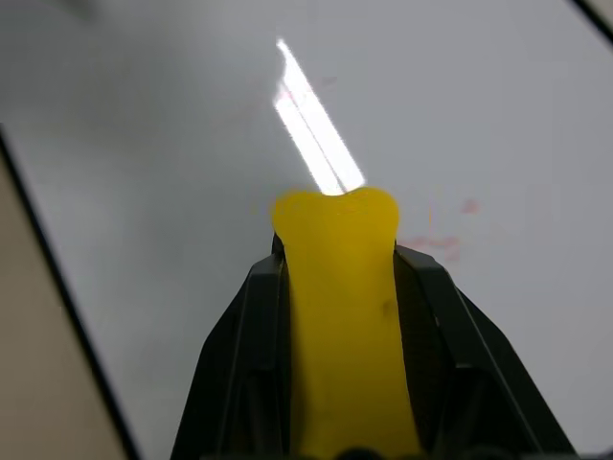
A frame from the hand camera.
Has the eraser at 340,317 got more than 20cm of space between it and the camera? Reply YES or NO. NO
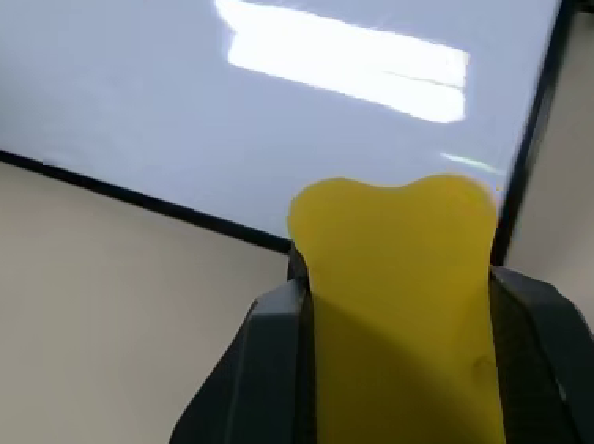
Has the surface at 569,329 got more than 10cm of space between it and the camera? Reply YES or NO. NO
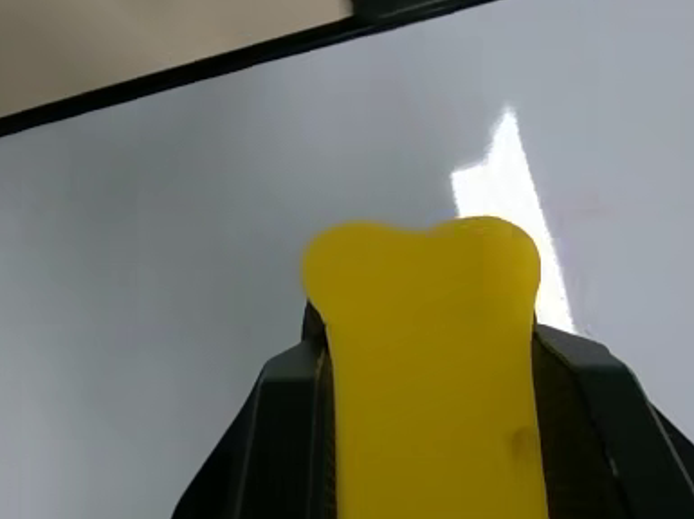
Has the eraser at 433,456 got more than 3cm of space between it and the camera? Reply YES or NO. YES
